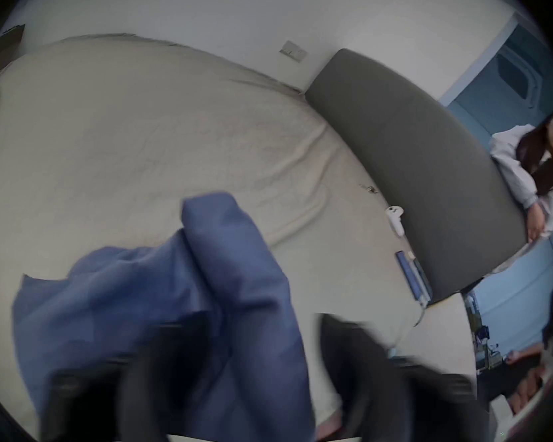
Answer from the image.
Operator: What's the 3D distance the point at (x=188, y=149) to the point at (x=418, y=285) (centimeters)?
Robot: 70.8 centimeters
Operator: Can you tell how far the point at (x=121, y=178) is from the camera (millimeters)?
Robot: 172 millimeters
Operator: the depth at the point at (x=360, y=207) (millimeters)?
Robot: 512 millimeters
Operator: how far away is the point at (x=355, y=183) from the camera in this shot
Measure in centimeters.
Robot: 60.4 centimeters
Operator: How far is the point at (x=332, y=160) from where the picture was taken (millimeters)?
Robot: 594 millimeters
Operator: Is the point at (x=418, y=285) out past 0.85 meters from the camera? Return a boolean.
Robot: false
